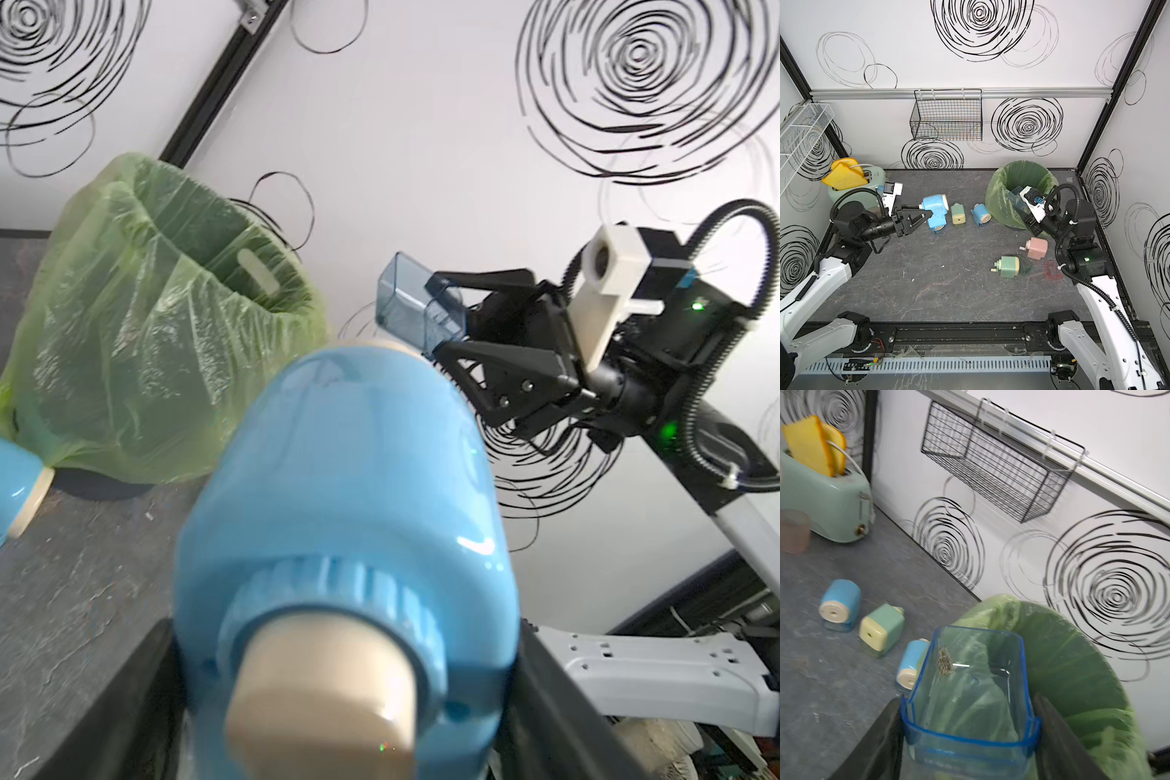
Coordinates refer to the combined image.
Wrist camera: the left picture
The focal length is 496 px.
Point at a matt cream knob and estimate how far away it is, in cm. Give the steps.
Location: (320, 684)
Edges: (230, 703), (417, 703)
Apparent size = 417 - 230 = 187 px
Real size ~ 2.4 cm
Distance from the camera = focal length * real size / apparent size = 496 * 2.4 / 187 = 6.4 cm
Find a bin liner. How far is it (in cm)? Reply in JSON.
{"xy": [151, 339], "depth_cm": 32.6}
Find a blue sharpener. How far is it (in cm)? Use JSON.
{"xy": [343, 524], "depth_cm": 6.9}
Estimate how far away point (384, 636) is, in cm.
6.6
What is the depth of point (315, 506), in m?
0.070
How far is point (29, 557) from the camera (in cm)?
38.6
